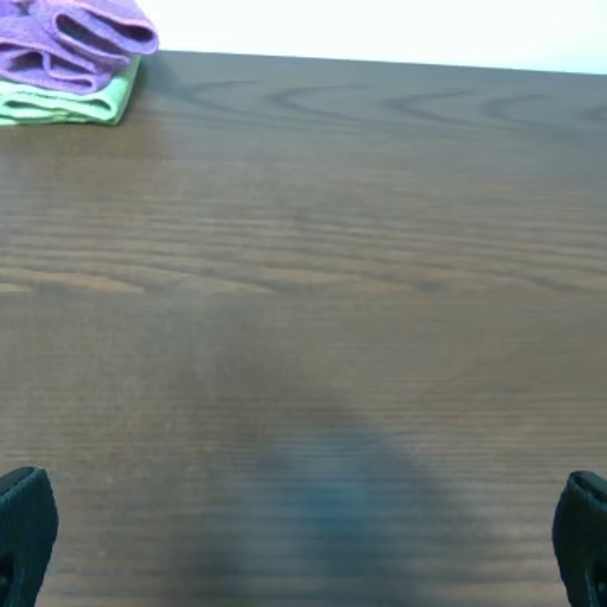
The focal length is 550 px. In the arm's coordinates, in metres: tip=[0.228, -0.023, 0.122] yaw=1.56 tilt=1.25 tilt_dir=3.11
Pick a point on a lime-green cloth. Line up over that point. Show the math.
Lime-green cloth: at (14, 103)
Spot straight below the gripper: below the picture
Error right in the picture ~ -0.213 m
Error up in the picture ~ 0.359 m
Picture right, in the arm's axes = (cos(yaw), sin(yaw)) = (cos(1.56), sin(1.56)) = (0.011, 1.000)
Picture up, in the arm's axes = (-sin(yaw), cos(yaw)) = (-1.000, 0.011)
Move = error right * picture right + error up * picture up = -0.213 * (0.011, 1.000) + 0.359 * (-1.000, 0.011) = (-0.361, -0.209) m
Target = tip + move = (0.228, -0.023) + (-0.361, -0.209) = (-0.133, -0.232) m
Length of the move = sqrt((-0.361)**2 + (-0.209)**2) = 0.417 m
Lined up before the move (within 0.02 m)? 0.417 >= 0.02, so no
